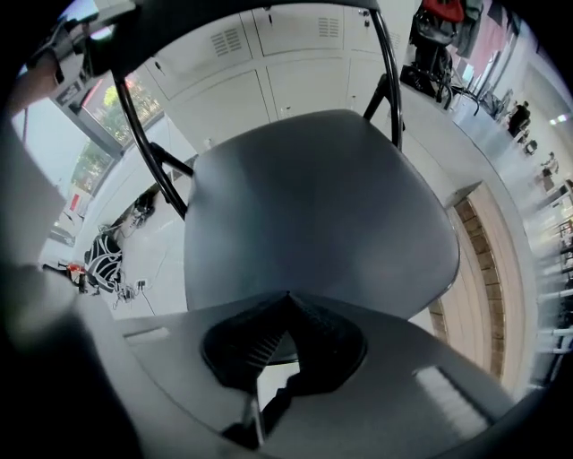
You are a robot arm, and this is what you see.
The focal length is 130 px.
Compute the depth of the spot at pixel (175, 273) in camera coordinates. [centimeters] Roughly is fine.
67
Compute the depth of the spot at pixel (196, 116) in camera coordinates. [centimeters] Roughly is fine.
35
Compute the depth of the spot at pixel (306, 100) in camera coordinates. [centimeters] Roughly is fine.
39
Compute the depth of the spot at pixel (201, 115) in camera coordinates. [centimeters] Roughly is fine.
35
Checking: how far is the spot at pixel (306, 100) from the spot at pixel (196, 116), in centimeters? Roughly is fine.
41
